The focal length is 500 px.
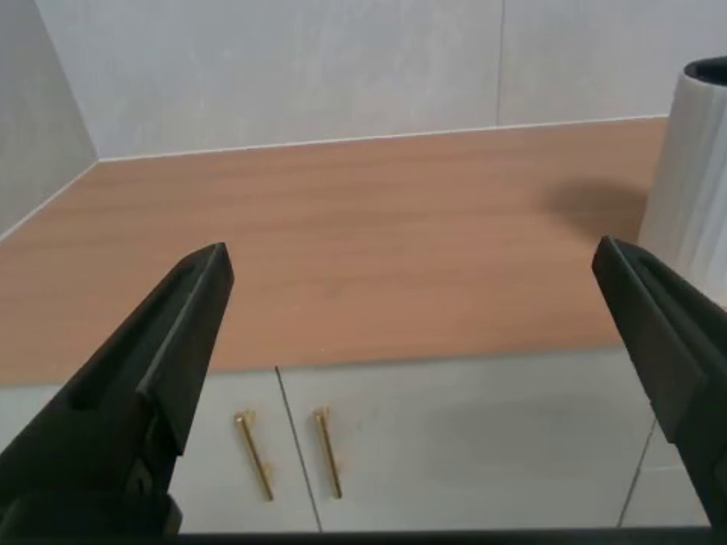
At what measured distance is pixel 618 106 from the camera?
92.7 cm

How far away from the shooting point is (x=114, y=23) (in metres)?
0.85

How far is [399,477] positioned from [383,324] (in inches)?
9.03

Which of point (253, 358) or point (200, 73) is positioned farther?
point (200, 73)

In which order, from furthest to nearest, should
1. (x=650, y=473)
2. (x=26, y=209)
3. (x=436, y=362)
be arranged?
1. (x=26, y=209)
2. (x=650, y=473)
3. (x=436, y=362)

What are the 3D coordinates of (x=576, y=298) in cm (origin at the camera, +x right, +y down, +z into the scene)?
(21.6, 2.7, 48.9)

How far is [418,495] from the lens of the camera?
2.035 feet

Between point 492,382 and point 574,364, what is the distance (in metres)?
0.08

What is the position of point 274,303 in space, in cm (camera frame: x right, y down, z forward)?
(-9.4, 3.4, 53.0)

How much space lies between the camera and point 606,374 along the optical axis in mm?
479

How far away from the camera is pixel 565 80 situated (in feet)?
2.95

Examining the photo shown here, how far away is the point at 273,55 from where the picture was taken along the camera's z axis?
876mm

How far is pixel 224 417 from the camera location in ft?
1.69

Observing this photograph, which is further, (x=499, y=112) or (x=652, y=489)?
(x=499, y=112)

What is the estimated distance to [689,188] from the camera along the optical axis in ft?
1.42

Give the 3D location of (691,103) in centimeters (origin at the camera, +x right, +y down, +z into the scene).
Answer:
(28.6, -14.7, 41.4)

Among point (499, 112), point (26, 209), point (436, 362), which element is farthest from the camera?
point (499, 112)

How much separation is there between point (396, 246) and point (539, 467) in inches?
12.66

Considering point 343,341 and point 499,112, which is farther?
point 499,112

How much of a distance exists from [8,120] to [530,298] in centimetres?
79.5

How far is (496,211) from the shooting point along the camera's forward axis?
66.2cm

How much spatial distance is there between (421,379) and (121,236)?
1.564 ft

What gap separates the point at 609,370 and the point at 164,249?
552 mm
